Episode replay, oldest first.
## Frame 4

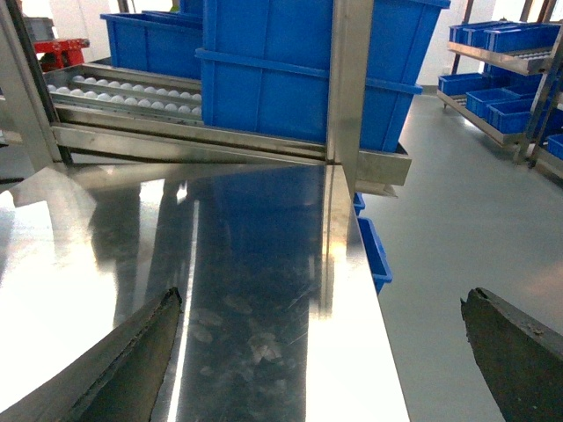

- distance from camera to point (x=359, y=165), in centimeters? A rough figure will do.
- 79 centimetres
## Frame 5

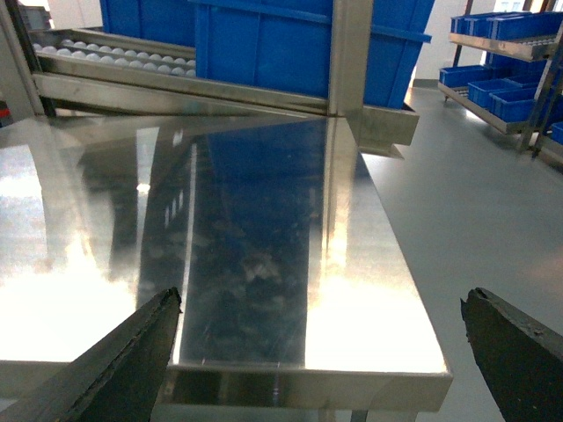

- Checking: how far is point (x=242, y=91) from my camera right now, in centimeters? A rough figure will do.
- 72 centimetres
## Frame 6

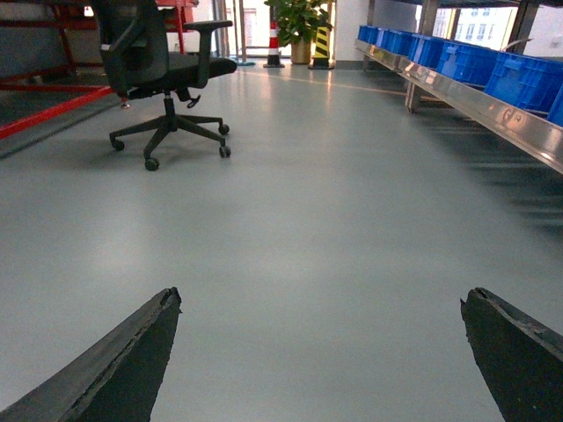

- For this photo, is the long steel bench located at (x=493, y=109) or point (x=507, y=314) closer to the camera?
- Point (x=507, y=314)
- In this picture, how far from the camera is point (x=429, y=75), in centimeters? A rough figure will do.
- 186 centimetres
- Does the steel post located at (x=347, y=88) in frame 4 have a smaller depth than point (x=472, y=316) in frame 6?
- No
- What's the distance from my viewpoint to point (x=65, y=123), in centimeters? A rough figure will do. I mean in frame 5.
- 64 centimetres
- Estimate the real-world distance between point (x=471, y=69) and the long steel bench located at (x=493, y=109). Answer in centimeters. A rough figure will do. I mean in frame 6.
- 39 centimetres
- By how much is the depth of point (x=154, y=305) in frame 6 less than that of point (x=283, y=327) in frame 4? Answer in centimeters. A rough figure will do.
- 27 centimetres
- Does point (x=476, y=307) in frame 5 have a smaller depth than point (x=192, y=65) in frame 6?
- Yes
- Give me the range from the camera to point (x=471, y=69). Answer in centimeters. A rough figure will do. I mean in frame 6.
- 155 centimetres
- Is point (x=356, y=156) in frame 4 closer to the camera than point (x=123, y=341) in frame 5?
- No
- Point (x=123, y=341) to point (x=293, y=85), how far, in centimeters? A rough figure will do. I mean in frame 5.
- 75 centimetres
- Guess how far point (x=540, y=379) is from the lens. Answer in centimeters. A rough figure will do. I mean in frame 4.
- 7 centimetres
